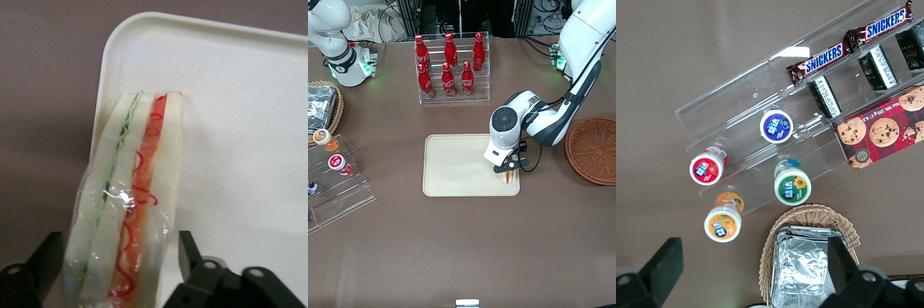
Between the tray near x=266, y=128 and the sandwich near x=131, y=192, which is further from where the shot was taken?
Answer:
The tray
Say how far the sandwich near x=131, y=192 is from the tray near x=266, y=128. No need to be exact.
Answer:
About 11 cm
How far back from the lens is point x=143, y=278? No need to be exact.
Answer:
About 12 cm
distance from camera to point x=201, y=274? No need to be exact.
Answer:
About 10 cm
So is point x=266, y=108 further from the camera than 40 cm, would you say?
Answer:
No
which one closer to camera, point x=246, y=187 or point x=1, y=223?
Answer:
Point x=246, y=187
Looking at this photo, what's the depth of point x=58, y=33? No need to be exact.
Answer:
About 19 cm
